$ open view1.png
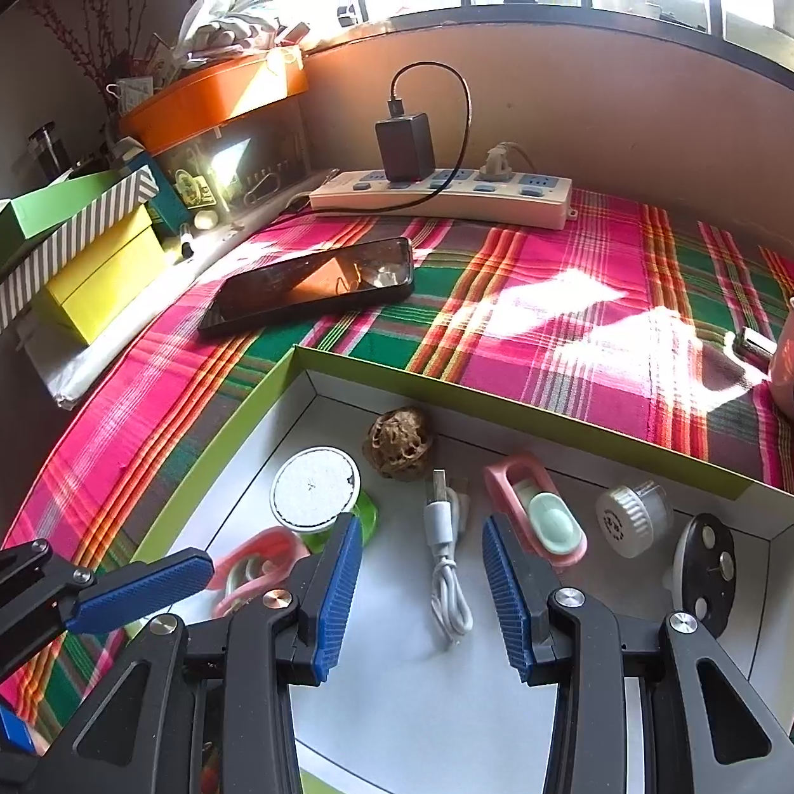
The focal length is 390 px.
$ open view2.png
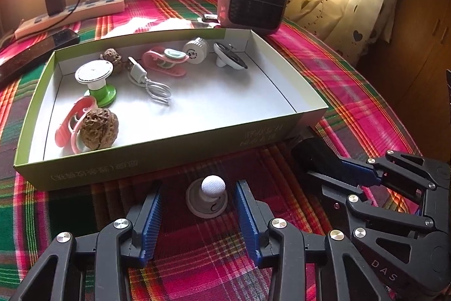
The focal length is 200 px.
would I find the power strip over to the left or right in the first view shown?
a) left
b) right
b
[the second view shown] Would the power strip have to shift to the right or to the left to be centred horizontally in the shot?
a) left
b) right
b
